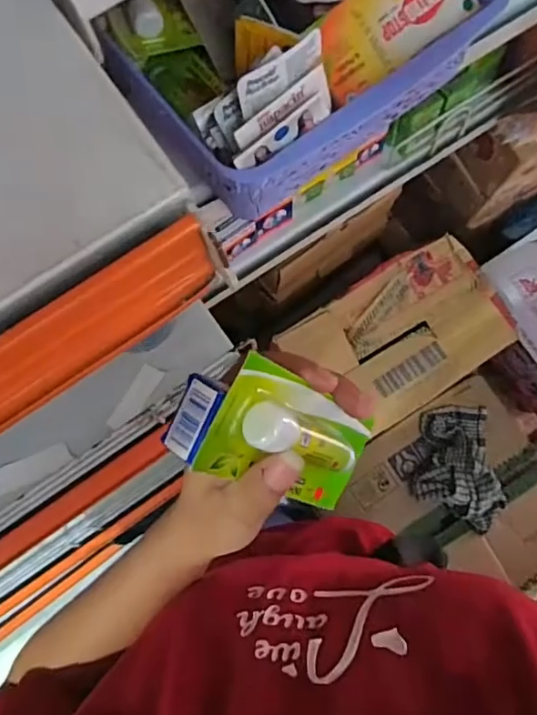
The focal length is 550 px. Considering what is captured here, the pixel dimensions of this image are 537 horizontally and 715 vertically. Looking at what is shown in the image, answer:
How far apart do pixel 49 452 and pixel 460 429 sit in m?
0.786

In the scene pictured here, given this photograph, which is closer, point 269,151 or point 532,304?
point 269,151

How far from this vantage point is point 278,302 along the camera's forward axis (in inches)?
37.03

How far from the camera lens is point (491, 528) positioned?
984 millimetres

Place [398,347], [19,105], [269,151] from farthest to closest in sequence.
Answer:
[398,347] → [269,151] → [19,105]

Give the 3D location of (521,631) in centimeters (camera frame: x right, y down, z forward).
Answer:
(11.5, 12.4, 25.1)

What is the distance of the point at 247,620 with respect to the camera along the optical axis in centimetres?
27.3

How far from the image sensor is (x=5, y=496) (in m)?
0.444

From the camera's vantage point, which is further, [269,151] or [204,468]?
[269,151]

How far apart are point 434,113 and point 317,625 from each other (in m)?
0.504

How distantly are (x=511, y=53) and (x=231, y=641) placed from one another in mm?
636

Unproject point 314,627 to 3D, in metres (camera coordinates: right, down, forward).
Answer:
(0.022, 0.132, 0.270)

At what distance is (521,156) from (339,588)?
702 millimetres

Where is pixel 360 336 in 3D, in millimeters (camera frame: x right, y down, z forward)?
(144, -33, 867)

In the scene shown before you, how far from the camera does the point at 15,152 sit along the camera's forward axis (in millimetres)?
256

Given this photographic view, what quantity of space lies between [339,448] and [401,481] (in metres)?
0.841

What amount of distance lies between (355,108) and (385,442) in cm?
77.7

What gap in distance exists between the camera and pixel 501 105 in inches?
24.25

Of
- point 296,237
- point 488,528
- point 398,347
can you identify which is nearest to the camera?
point 296,237

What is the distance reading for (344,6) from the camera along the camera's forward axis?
329 mm

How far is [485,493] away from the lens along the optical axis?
970 mm

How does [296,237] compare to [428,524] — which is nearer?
[296,237]

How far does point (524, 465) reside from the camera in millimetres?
1027
